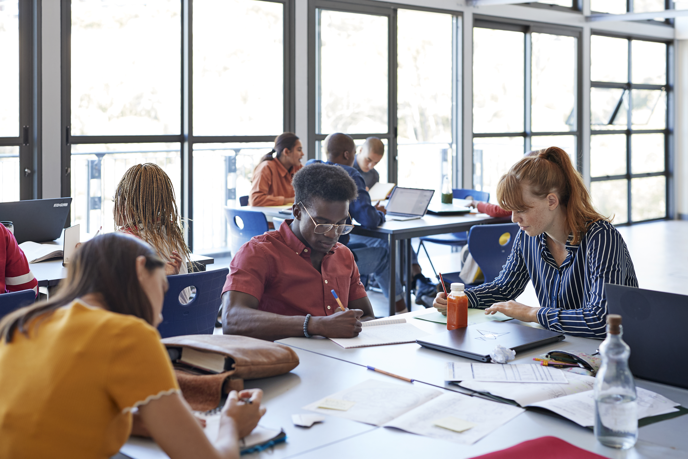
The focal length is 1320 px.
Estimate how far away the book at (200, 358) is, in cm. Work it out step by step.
Endpoints: (168, 354), (232, 367)
Physical size ≈ 17.1 cm
Apparent size = √((232 - 168)² + (367 - 354)²) = 65 px
Distance = focal length · physical size / apparent size = 1320 · 17.1 / 65 = 347.3 cm
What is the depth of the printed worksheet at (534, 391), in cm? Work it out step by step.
Endpoints: (473, 390), (594, 378)
Physical size ≈ 31.9 cm
Apparent size = √((594 - 473)² + (390 - 378)²) = 122 px
Distance = focal length · physical size / apparent size = 1320 · 31.9 / 122 = 345.1 cm
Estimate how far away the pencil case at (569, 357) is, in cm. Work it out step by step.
Endpoints: (550, 351), (599, 368)
Physical size ≈ 14.4 cm
Apparent size = √((599 - 550)² + (368 - 351)²) = 52 px
Distance = focal length · physical size / apparent size = 1320 · 14.4 / 52 = 365.5 cm
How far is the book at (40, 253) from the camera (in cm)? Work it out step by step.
Endpoints: (24, 254), (62, 246)
Physical size ≈ 15.8 cm
Apparent size = √((62 - 24)² + (254 - 246)²) = 39 px
Distance = focal length · physical size / apparent size = 1320 · 15.8 / 39 = 534.8 cm
